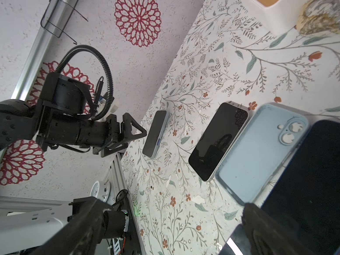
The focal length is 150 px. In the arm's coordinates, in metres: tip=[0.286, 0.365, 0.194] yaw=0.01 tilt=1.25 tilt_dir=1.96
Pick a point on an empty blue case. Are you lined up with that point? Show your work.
Empty blue case: pixel (260, 150)
Spot straight below the gripper: (273, 228)
Gap right in the picture ~ 0.017 m, after correcting for the viewing angle (in raw pixels, the point is left of the landing spot)
Gap up in the picture ~ 0.098 m
Picture right, in the arm's axes = (cos(yaw), sin(yaw)) = (cos(0.01), sin(0.01)) = (1.000, 0.010)
Picture up, in the arm's axes = (-sin(yaw), cos(yaw)) = (-0.010, 1.000)
Move = gap right * picture right + gap up * picture up = 0.017 * (1.000, 0.010) + 0.098 * (-0.010, 1.000) = (0.016, 0.098) m
Goal = tip + move = (0.286, 0.365) + (0.016, 0.098) = (0.302, 0.463) m
Length of the move = sqrt(0.016**2 + 0.098**2) = 0.099 m
Lined up (within 0.02 m)? 0.099 >= 0.02, so no
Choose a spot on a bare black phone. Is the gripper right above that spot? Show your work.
Bare black phone: pixel (328, 182)
Spot straight below the gripper: (273, 228)
Gap right in the picture ~ 0.073 m
Gap up in the picture ~ 0.037 m
Picture right, in the arm's axes = (cos(yaw), sin(yaw)) = (cos(0.01), sin(0.01)) = (1.000, 0.010)
Picture up, in the arm's axes = (-sin(yaw), cos(yaw)) = (-0.010, 1.000)
Move = gap right * picture right + gap up * picture up = 0.073 * (1.000, 0.010) + 0.037 * (-0.010, 1.000) = (0.073, 0.038) m
Goal = tip + move = (0.286, 0.365) + (0.073, 0.038) = (0.359, 0.403) m
Length of the move = sqrt(0.073**2 + 0.038**2) = 0.082 m
Lined up (within 0.02 m)? 0.082 >= 0.02, so no
